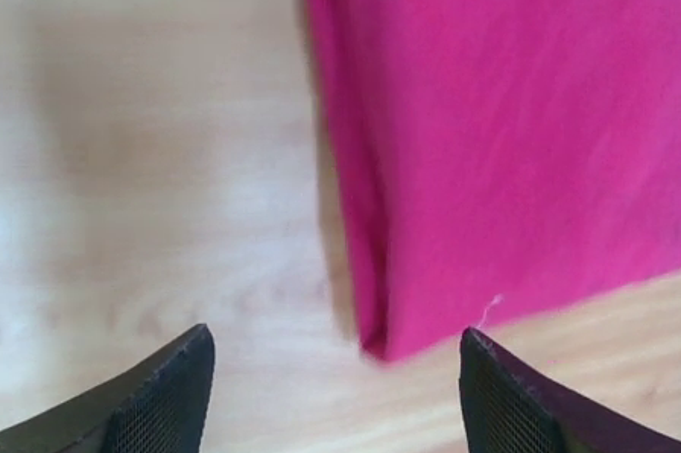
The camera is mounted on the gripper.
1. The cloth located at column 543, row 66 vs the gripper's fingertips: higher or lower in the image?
The cloth located at column 543, row 66 is higher in the image.
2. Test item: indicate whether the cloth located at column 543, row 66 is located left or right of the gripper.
Easy: right.
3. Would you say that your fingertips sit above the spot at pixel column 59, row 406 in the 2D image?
Yes.
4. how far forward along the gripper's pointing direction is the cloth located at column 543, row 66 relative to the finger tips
Around 14.0 centimeters forward.
